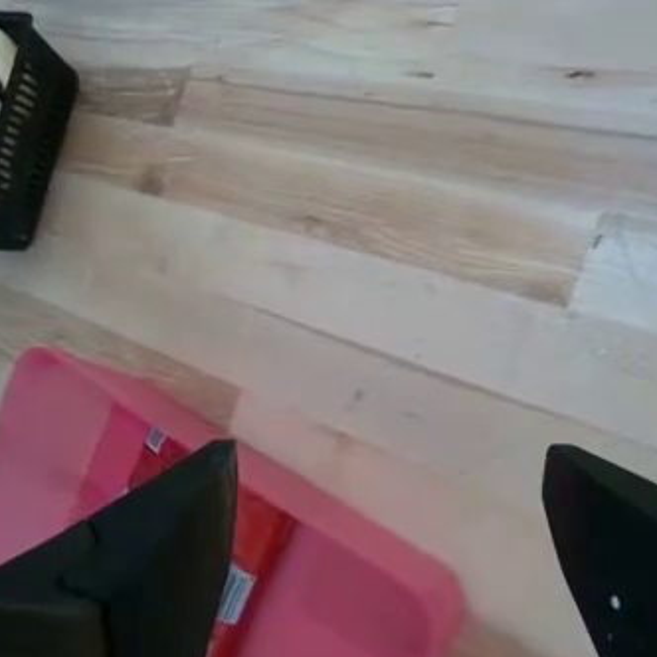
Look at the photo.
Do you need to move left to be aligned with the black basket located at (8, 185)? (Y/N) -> Y.
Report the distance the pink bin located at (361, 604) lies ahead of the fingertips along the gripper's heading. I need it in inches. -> Approximately 5.7 in.
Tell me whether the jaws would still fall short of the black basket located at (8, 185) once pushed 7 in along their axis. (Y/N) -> Y.
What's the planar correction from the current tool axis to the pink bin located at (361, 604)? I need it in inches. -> Right: 0.1 in, down: 6.2 in.
